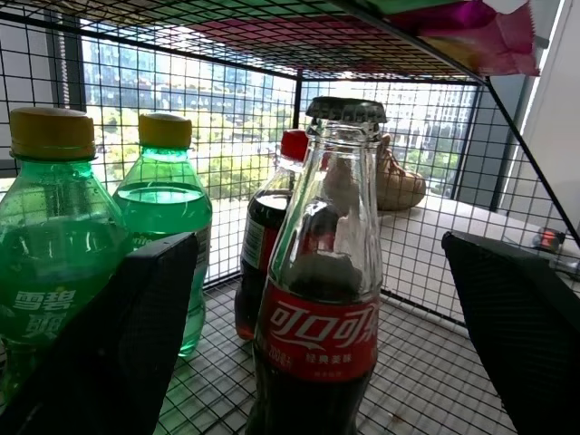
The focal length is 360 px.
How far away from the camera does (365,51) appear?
21.1cm

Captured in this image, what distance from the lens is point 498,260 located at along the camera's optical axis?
7.7 cm

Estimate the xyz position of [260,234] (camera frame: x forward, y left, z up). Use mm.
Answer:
(233, 19, -10)

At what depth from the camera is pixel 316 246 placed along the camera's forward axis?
5.10 inches

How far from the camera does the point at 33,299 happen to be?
14.4cm

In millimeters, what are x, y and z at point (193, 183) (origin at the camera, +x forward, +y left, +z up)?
(213, 57, 21)

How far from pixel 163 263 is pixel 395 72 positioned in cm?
25.5

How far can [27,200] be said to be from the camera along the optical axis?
14.5 cm

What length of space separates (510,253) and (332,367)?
7.7 centimetres

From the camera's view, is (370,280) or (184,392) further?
(184,392)

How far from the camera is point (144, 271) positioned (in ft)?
0.230

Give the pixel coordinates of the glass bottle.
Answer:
(325,299)

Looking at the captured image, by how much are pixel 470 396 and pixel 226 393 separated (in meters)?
0.160

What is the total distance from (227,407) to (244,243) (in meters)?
0.103

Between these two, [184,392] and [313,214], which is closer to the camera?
[313,214]

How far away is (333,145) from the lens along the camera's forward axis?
127mm

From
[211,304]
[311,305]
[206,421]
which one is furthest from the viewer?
[211,304]

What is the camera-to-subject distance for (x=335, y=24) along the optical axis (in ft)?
0.524
